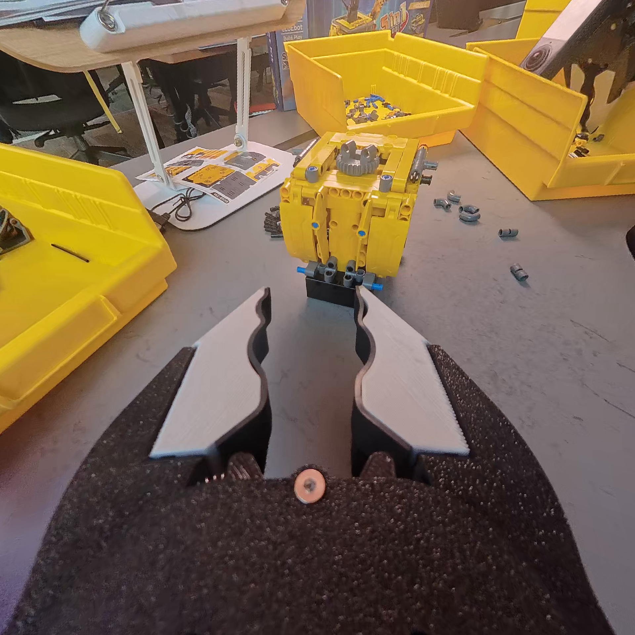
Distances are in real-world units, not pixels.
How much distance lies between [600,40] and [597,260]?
0.956 feet

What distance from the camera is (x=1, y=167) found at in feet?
0.807

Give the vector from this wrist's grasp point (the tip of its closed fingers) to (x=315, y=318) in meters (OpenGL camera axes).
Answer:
(-0.002, -0.015, -0.078)

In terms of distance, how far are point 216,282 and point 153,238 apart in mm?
64

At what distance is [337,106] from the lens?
356 millimetres

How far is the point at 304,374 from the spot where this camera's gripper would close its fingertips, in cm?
7.4

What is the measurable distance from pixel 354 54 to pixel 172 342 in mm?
633

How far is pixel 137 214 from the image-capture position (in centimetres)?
20.4

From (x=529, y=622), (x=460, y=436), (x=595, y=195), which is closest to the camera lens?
(x=529, y=622)

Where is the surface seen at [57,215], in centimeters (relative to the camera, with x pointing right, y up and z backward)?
(-25.1, 9.8, -25.7)

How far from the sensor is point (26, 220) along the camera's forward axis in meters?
0.292

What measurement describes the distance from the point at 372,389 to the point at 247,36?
398mm

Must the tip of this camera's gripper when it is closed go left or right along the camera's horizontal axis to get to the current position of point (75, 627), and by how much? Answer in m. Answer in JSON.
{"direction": "left", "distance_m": 0.033}

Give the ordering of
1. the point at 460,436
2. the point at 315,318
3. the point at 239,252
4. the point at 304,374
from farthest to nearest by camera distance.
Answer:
the point at 239,252 > the point at 315,318 > the point at 304,374 > the point at 460,436

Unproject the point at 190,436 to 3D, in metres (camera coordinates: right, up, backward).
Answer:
(-0.031, -0.029, -0.065)

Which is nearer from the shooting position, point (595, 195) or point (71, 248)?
point (71, 248)

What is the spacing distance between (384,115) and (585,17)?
0.276 m

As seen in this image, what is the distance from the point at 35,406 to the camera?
7.54 inches

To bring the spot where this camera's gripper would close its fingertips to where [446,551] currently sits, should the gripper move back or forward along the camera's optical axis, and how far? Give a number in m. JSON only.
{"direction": "back", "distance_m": 0.109}

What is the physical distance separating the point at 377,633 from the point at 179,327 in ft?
0.769

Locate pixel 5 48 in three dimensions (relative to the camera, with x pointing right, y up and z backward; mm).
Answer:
(-209, 180, -178)

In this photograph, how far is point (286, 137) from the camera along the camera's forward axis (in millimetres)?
480

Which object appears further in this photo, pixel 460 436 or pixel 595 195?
pixel 595 195

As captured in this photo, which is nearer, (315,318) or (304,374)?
(304,374)

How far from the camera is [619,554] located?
5.21 inches

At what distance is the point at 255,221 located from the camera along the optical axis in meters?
0.324

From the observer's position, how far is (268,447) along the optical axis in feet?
0.555
